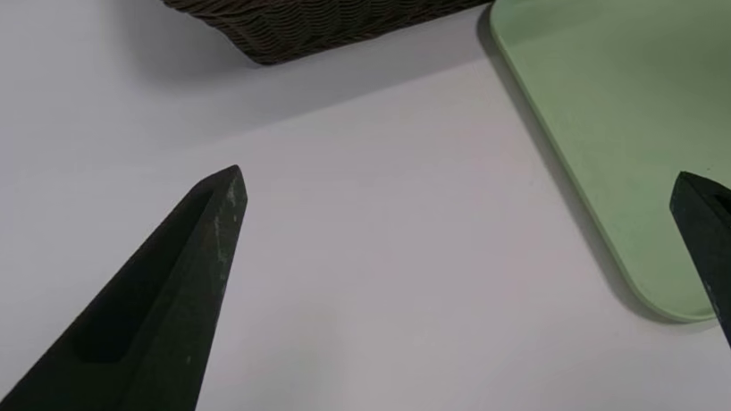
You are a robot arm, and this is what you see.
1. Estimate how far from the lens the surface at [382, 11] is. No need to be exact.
40 centimetres
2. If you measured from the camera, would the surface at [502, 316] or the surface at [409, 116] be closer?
the surface at [502, 316]
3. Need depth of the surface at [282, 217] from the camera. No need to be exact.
37 centimetres
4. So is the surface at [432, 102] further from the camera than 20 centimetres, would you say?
yep
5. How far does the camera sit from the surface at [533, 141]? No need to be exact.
37 centimetres
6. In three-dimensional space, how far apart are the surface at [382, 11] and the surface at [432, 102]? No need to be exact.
7 centimetres
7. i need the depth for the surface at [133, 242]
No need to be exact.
37 centimetres
